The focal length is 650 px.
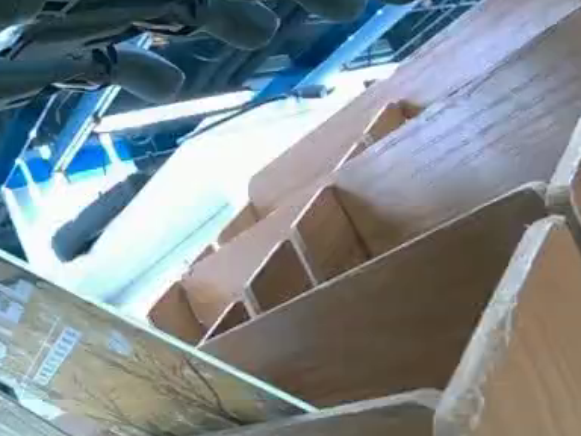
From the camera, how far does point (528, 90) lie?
148mm

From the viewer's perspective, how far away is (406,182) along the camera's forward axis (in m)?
0.179

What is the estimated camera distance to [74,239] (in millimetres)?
771

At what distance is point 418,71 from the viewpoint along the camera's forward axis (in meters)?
0.220

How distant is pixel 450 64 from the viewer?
0.690ft

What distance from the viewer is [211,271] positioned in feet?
0.840

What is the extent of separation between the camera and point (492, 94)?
15.4 cm

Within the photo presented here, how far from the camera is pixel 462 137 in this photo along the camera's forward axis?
163mm
